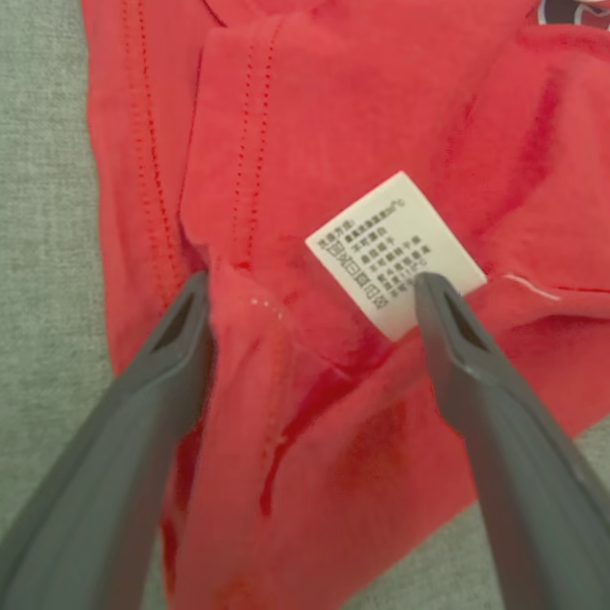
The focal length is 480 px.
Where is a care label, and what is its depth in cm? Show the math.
Location: (394, 246)
Edge pixels: (349, 296), (444, 223)
Size in pixels = √((444 - 349)² + (296 - 223)²) = 120 px
Actual size ≈ 2.7 cm
Depth = focal length × actual size / size in pixels = 480 × 2.7 / 120 = 10.8 cm
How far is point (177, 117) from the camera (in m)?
0.119
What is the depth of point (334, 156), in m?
0.120
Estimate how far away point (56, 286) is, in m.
0.101
